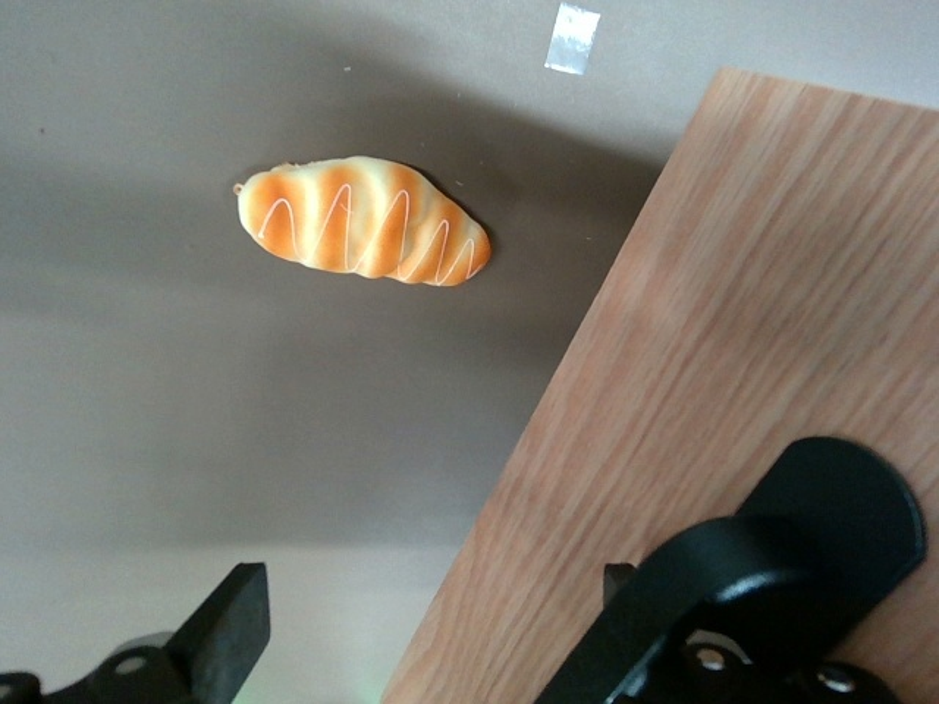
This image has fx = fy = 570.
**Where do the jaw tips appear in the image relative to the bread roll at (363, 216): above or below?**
below

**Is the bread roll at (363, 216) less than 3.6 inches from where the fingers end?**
no

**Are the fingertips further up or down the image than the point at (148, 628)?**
up

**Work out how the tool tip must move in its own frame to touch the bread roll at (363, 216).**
1.7 inches left, 4.0 inches up, 5.4 inches forward

